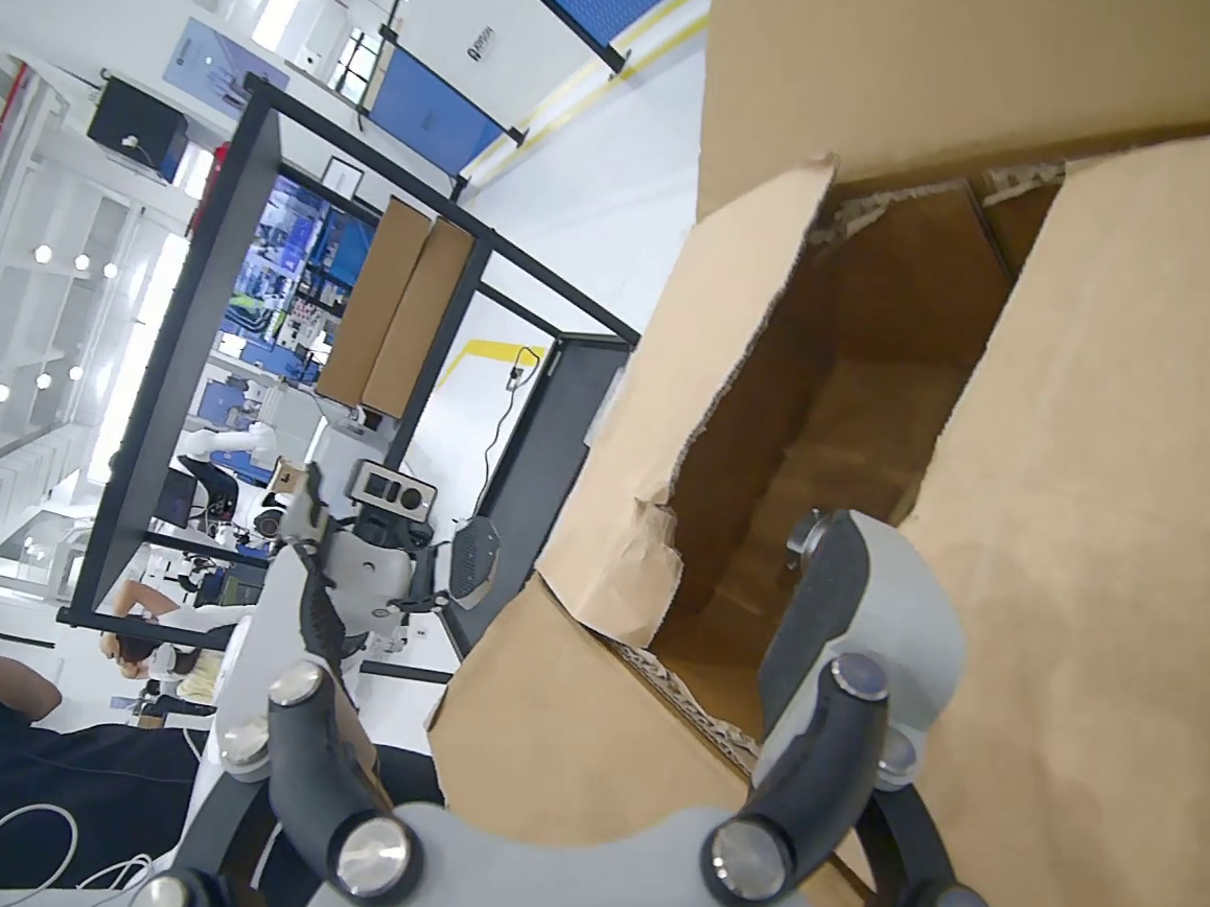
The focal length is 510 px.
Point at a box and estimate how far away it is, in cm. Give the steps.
Pixel: (403, 229)
Endpoints: (334, 398), (412, 208)
Size in the image = √((412 − 334)² + (398 − 208)²) = 205 px
True size ≈ 29.2 cm
Depth = focal length × true size / size in the image = 510 × 29.2 / 205 = 72.6 cm
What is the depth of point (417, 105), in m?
2.629
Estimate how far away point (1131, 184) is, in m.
0.129
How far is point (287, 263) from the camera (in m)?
2.996
